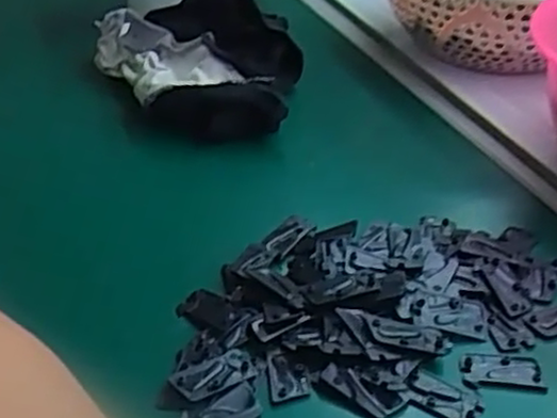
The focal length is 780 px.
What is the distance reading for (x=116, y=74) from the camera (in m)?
0.555

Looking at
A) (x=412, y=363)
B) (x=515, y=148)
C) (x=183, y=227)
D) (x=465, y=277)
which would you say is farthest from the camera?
(x=183, y=227)

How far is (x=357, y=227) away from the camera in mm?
401

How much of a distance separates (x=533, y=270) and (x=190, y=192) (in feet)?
0.769

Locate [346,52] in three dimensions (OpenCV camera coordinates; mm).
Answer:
(51, -118, 589)

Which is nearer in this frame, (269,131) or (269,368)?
(269,368)

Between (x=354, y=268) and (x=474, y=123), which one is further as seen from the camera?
(x=474, y=123)

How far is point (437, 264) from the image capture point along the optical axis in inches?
14.75

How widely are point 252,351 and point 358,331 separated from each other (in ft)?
0.155

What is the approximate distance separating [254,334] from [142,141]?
0.704 ft

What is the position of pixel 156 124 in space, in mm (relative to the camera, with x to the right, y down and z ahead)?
(-79, -55, 501)

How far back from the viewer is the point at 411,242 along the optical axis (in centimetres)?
38.8

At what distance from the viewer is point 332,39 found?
0.606 metres

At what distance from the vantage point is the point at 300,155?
49.8cm

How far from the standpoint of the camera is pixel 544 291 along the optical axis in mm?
373

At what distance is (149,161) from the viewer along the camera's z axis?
52.5cm

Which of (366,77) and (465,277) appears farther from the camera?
(366,77)

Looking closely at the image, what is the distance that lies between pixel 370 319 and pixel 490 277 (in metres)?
0.070

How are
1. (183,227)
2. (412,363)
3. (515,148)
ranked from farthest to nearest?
(183,227), (515,148), (412,363)

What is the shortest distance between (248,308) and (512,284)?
12.6 cm

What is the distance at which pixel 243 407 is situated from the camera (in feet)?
1.043

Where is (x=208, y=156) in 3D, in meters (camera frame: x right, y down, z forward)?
(-0.045, -0.034, 0.498)

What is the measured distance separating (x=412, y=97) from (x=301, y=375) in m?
0.264
